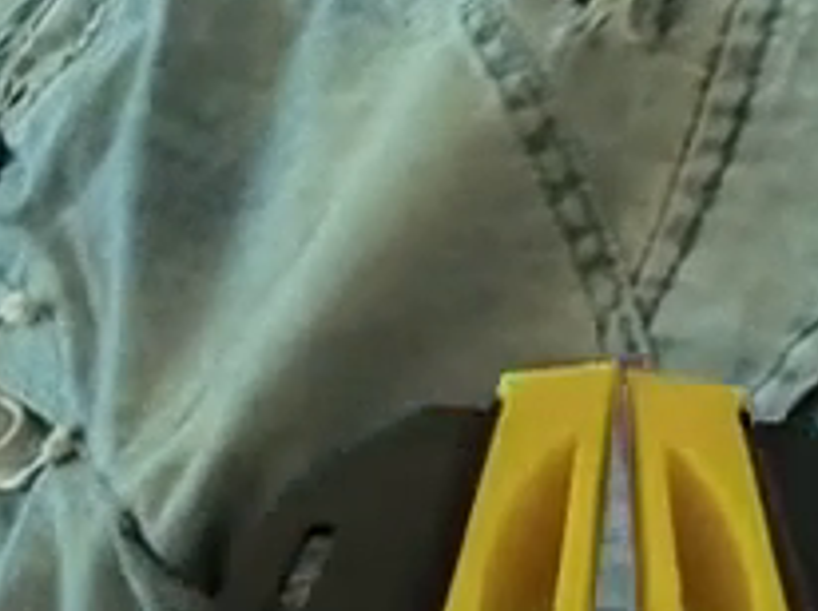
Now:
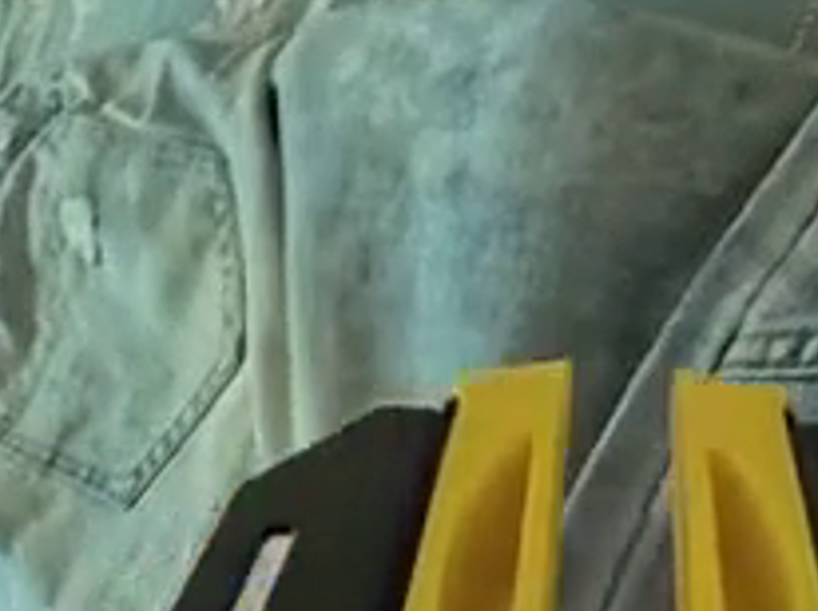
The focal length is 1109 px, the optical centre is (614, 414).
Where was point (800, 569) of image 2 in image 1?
moved
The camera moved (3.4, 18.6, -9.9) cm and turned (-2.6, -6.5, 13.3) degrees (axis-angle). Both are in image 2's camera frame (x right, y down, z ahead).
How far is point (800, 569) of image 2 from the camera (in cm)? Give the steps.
In image 1: it moved, so can't triangulate
Depth ~ 9.3 cm
